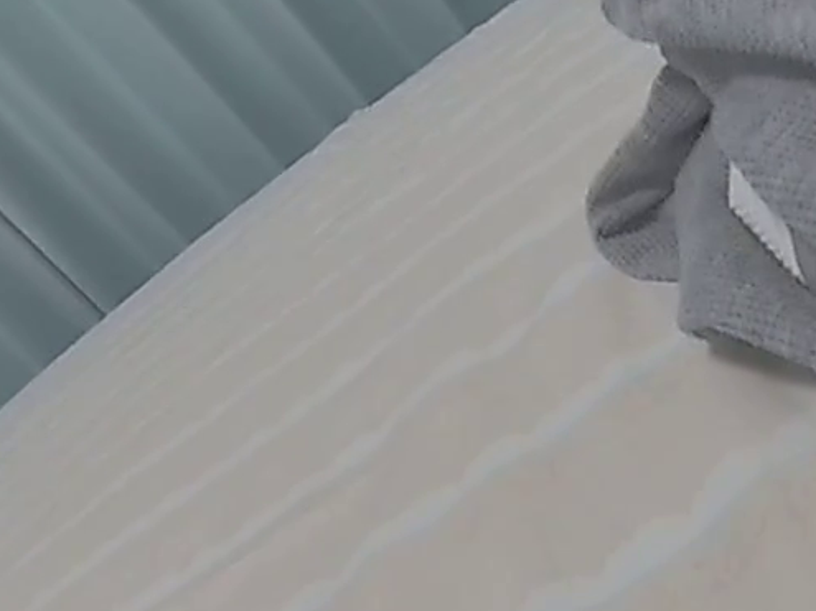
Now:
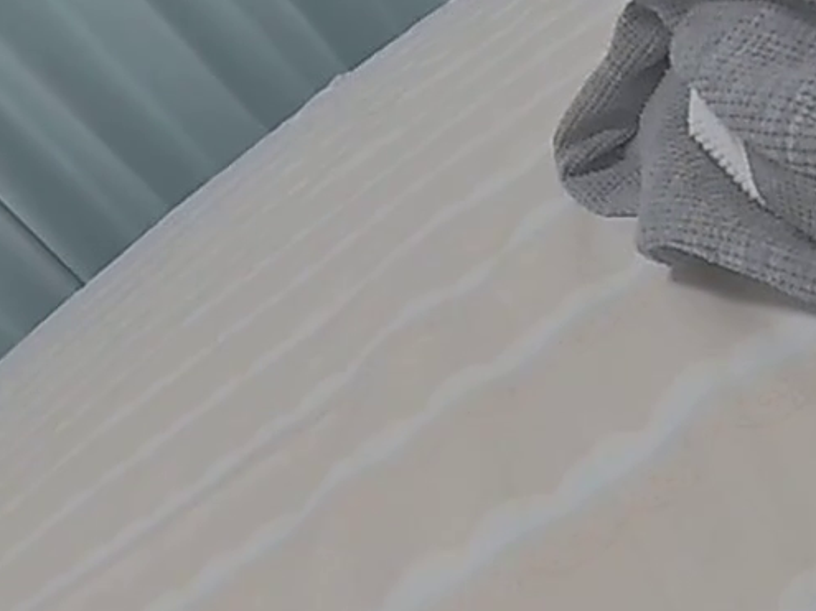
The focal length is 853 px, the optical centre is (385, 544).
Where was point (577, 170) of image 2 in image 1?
[610, 231]
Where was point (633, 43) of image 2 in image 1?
[668, 106]
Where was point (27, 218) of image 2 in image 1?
[41, 243]
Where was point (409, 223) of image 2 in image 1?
[437, 274]
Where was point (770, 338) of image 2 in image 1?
[813, 422]
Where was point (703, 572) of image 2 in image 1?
out of view
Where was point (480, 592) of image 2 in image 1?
out of view
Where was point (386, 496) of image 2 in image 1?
[425, 568]
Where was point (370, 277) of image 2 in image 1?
[398, 330]
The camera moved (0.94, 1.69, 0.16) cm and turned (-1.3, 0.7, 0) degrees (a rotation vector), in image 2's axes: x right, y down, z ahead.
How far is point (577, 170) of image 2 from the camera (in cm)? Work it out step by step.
Match in image 1: (610, 231)
Lens distortion: too large to triangulate
Depth: about 32.0 cm
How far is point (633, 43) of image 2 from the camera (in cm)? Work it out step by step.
Match in image 1: (668, 106)
Lens distortion: too large to triangulate
Depth: about 27.5 cm
